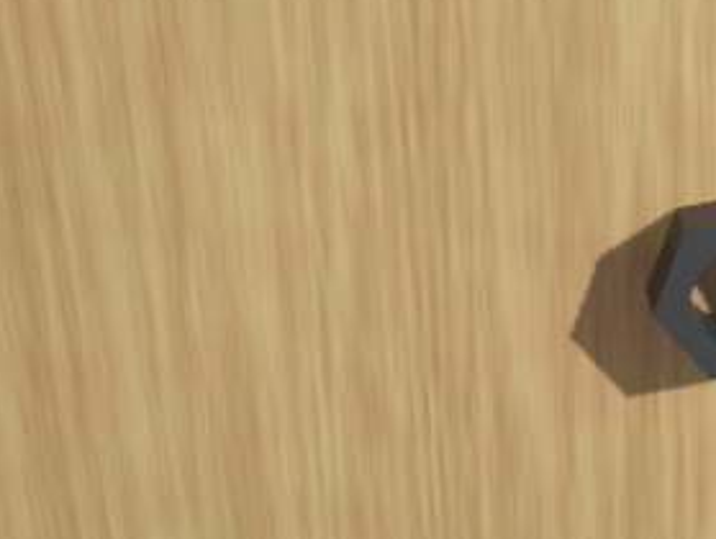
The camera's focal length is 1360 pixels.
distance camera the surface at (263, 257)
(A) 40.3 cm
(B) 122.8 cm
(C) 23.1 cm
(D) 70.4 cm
C
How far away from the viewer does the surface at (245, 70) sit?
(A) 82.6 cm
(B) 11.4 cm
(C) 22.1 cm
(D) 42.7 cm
C
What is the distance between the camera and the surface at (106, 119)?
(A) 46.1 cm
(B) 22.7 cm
B
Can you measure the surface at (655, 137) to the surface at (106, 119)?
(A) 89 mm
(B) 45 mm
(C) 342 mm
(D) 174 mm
A
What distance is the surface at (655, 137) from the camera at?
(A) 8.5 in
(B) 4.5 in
A
